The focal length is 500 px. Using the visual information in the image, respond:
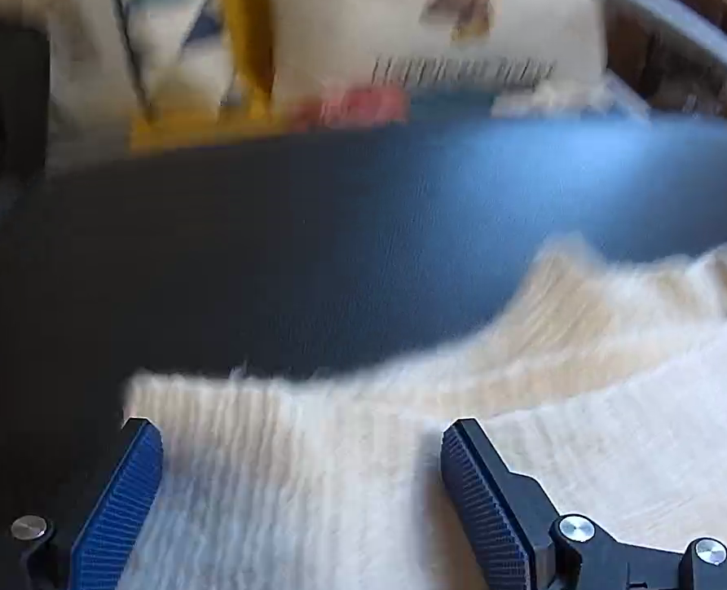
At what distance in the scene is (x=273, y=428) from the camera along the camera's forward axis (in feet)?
0.410

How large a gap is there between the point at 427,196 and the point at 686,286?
12.9cm

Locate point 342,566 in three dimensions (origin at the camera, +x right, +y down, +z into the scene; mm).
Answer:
(-3, 61, 101)

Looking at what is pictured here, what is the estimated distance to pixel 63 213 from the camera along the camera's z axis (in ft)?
0.756

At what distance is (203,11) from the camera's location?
0.538 meters

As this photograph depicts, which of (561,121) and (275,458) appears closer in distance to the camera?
(275,458)

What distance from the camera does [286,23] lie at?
22.62 inches

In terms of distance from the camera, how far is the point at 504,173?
0.254m

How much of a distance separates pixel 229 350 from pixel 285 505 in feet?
0.271

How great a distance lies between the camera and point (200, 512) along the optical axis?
109 mm

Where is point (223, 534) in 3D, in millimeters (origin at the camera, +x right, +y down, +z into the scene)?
(-31, 56, 105)

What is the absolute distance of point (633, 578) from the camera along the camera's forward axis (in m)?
0.067

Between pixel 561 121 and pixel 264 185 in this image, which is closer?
pixel 264 185

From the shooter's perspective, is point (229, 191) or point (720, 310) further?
point (229, 191)

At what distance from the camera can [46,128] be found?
501mm

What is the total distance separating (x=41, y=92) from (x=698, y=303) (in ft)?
2.115

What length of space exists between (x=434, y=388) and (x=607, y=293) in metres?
0.079

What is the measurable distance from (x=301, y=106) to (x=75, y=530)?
2.070 feet

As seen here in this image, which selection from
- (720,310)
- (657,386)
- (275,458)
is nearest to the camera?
(275,458)

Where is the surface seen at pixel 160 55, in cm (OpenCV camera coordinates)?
(-24.4, -30.1, 53.5)

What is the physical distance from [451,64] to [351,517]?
0.630 m

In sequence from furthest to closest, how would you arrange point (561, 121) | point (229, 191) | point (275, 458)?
point (561, 121) → point (229, 191) → point (275, 458)

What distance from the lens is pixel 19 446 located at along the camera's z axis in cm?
14.9
